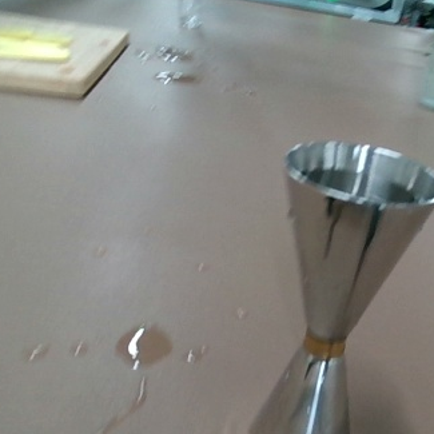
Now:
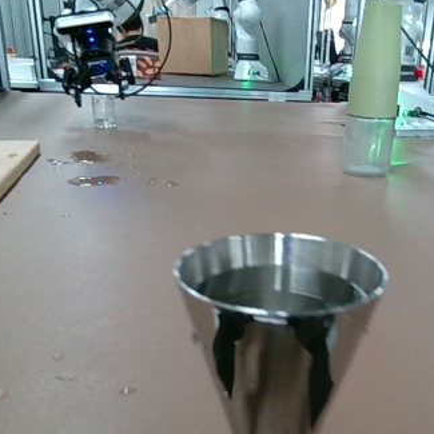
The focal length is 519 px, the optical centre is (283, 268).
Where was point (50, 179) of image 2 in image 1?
[137, 72]
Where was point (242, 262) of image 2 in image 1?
[332, 164]
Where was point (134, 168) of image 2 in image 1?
[215, 72]
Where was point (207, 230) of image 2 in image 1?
[282, 142]
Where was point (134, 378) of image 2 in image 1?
[208, 258]
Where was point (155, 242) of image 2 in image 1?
[232, 145]
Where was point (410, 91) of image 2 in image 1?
out of view
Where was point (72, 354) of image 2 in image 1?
[158, 230]
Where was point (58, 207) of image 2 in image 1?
[144, 100]
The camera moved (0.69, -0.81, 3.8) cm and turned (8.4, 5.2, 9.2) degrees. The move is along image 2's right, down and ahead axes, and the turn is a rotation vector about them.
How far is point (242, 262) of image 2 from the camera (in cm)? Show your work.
In image 1: (332, 164)
Lens distortion: small
With the camera's turn undone = (332, 164) rotated by (-8.4, -5.2, -9.2) degrees = (274, 239)
Shift in x = 274 - 242 = 32 px
Pixels from centre = 274 - 283 = -9 px
Depth = (focal length * move right - pixels from centre * move ahead) / shift = (519 * 0.69 - (-9) * 3.8) / 32 = (358.11 - (-34.2)) / 32 = 392.31 / 32 = 12.3 cm
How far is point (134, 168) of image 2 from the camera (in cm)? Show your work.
In image 1: (215, 72)
Lens distortion: small
With the camera's turn undone = (215, 72) rotated by (-8.4, -5.2, -9.2) degrees = (146, 169)
Shift in x = 146 - 134 = 12 px
Pixels from centre = 146 - 283 = -137 px
Depth = (focal length * move right - pixels from centre * move ahead) / shift = (519 * 0.69 - (-137) * 3.8) / 12 = (358.11 - (-520.6)) / 12 = 878.71 / 12 = 73.2 cm
